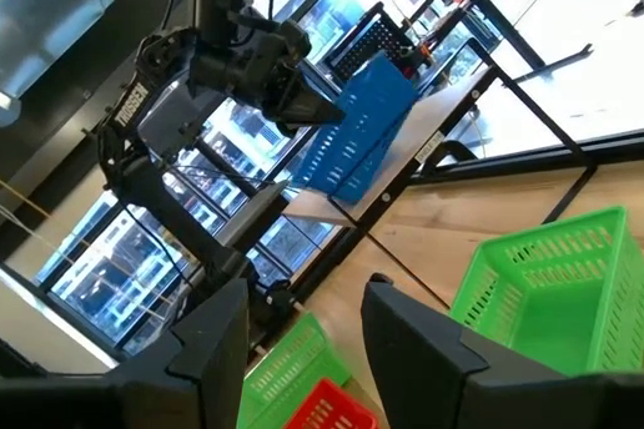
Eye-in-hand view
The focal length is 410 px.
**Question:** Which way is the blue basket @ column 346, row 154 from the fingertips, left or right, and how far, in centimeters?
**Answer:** Maybe 5.9 cm right.

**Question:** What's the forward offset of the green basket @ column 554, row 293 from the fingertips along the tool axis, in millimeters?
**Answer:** 189 mm forward.

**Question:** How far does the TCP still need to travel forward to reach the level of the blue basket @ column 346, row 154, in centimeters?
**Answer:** Looks like 27.8 cm.

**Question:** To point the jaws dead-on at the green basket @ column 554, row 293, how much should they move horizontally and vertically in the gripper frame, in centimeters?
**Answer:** You'd move 21.9 cm right and 11.0 cm down.

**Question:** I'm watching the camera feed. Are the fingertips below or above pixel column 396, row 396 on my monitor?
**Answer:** In the image, the fingertips are above pixel column 396, row 396.

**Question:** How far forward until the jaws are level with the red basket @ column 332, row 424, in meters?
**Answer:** 0.206 m from the fingertips.

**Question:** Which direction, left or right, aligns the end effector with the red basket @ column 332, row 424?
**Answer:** Right, I think.

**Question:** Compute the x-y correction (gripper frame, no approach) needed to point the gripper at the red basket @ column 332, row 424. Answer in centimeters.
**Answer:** It's 5.0 cm right and 26.6 cm down in the gripper's frame.

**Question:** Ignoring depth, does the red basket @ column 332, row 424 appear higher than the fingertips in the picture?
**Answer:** No.

